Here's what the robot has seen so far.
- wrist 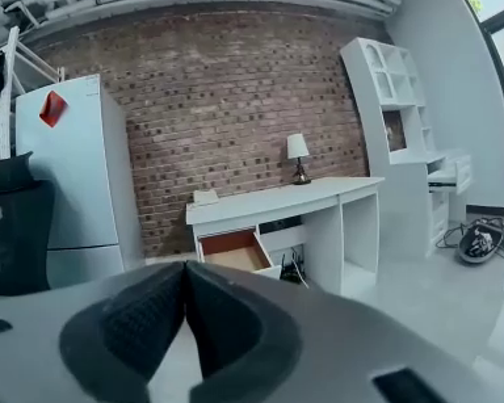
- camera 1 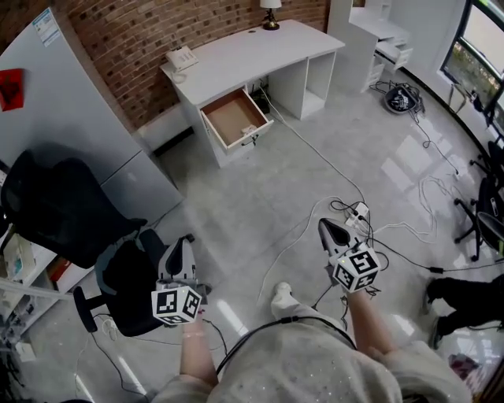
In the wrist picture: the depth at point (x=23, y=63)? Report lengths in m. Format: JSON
{"result_m": 0.47}
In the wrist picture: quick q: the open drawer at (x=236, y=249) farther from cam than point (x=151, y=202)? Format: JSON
{"result": false}
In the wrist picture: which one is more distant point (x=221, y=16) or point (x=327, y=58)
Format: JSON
{"result": "point (x=327, y=58)"}
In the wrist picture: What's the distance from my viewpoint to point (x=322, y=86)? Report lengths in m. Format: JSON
{"result_m": 1.68}
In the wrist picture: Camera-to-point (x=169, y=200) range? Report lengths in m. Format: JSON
{"result_m": 1.36}
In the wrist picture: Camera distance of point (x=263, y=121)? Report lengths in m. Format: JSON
{"result_m": 1.53}
